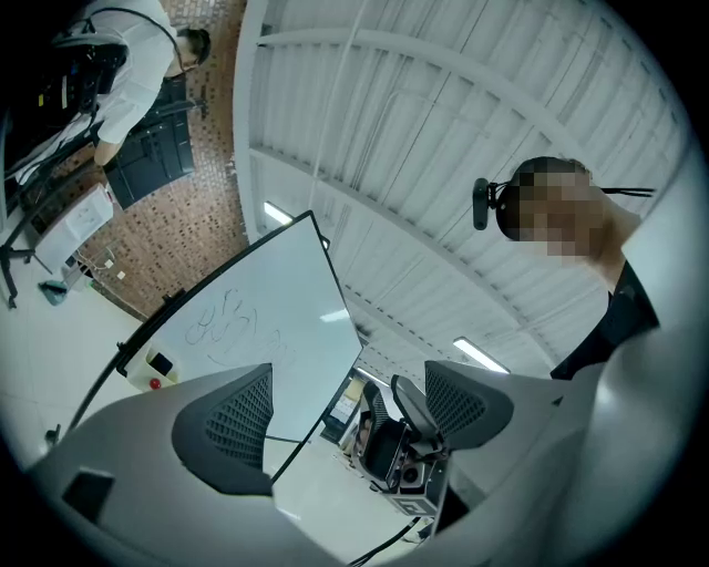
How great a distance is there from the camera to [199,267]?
2.310 meters

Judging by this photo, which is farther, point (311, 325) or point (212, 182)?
point (212, 182)

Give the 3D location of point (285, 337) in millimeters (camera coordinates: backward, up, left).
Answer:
(-689, -257, 293)

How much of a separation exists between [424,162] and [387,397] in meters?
6.503

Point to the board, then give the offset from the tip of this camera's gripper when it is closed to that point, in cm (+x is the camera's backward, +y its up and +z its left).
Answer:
[255,332], offset (-45.5, -14.9, 37.1)

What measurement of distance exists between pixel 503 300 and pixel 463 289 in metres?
0.510

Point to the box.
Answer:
[156, 370]

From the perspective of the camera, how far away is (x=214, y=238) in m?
2.305

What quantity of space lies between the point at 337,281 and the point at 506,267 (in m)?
1.797

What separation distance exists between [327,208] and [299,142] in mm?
937

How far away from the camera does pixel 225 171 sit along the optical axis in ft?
5.716

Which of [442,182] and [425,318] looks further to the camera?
[425,318]

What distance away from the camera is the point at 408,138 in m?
1.174

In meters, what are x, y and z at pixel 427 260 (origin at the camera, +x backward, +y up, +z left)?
(-1.902, 0.224, -0.911)

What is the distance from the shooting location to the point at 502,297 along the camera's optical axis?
5.220ft

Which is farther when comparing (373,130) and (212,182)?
(212,182)

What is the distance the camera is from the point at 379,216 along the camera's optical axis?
1.648m

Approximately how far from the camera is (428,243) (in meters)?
1.628

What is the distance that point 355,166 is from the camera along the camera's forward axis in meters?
1.596
